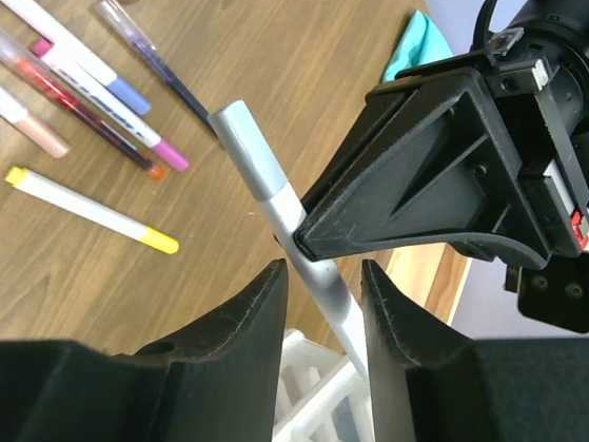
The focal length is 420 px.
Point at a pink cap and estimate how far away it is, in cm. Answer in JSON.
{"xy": [162, 149], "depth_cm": 31.5}
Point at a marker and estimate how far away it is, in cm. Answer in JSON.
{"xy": [26, 180], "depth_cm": 25.2}
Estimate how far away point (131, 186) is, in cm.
30.9
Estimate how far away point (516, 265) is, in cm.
19.7
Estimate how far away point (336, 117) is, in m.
0.47
